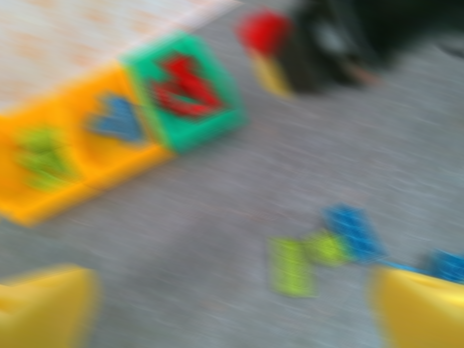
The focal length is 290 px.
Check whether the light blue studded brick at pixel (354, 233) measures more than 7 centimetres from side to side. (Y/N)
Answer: N.
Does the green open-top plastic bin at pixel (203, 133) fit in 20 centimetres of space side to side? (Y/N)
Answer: Y.
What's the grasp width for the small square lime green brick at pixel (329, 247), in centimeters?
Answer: 3.3
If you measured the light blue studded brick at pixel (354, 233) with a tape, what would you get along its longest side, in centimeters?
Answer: 6.5
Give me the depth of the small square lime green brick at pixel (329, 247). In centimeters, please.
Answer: 33.3
